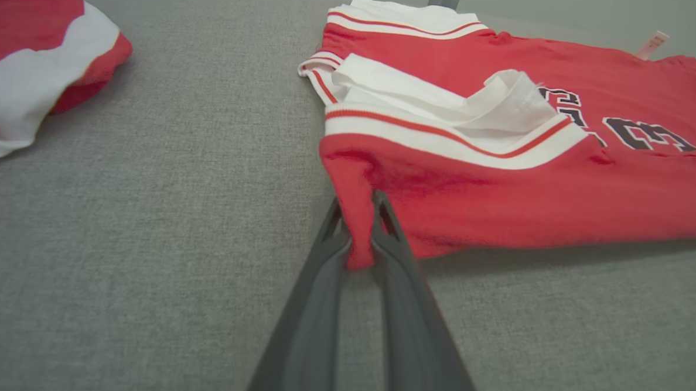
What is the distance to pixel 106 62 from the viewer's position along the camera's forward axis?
0.157 m

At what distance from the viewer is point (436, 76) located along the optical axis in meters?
0.214

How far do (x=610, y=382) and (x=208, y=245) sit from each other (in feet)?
0.612

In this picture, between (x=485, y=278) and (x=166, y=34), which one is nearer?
(x=485, y=278)

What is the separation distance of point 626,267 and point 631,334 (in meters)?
0.034

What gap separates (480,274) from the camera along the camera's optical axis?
0.136 metres

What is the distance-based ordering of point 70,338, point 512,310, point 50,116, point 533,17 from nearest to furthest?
point 70,338, point 512,310, point 50,116, point 533,17

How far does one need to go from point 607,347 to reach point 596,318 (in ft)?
0.041

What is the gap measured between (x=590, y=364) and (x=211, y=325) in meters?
0.162

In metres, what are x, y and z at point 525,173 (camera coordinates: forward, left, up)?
(0.149, -0.094, 0.012)

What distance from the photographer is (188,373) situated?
0.103 meters

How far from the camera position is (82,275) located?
113mm

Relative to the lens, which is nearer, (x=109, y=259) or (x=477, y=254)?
(x=109, y=259)

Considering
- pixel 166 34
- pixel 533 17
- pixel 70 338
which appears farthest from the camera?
pixel 533 17

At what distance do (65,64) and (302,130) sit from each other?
13.4 centimetres

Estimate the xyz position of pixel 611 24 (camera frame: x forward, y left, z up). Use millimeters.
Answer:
(696, -690, 448)

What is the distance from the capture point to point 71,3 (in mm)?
203

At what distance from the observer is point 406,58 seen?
0.734 feet

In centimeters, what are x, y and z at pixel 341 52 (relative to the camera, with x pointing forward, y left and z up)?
(21.6, 0.5, 11.1)

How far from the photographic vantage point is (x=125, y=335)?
10.5 cm

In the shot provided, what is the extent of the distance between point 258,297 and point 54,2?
27.9 cm

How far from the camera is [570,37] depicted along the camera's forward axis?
350 mm

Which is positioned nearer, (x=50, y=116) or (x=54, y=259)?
(x=54, y=259)
